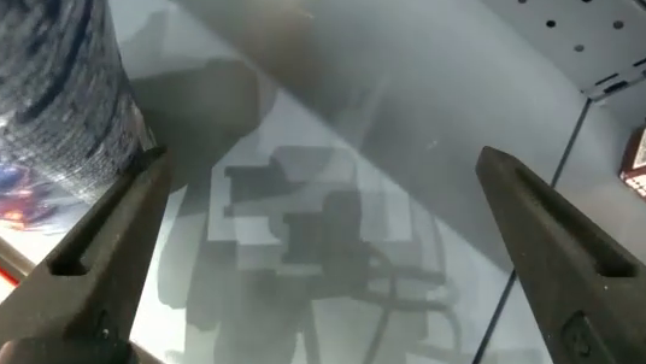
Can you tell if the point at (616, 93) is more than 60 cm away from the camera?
no
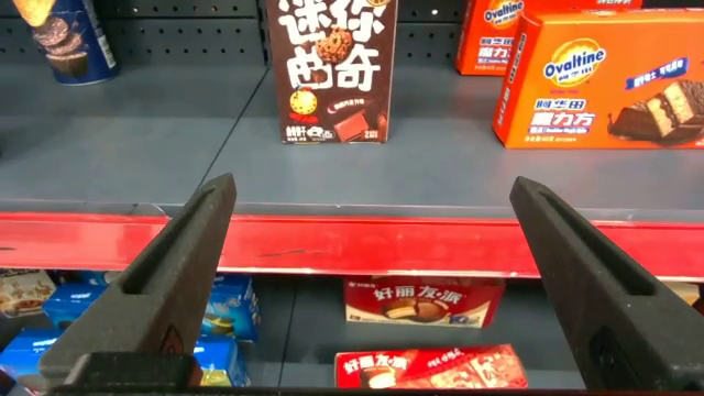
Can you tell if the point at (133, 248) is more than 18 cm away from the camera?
yes
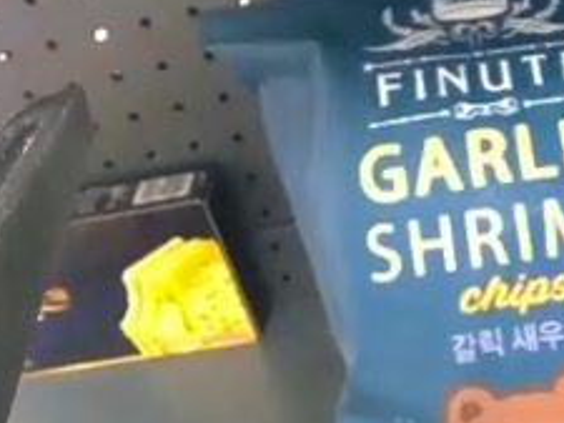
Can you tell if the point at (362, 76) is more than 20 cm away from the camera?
yes
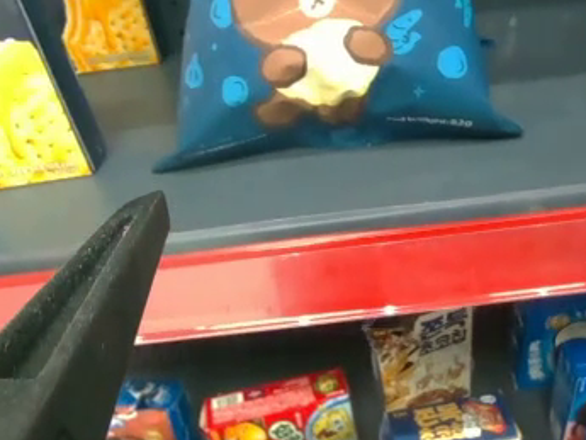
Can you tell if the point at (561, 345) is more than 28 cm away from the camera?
yes
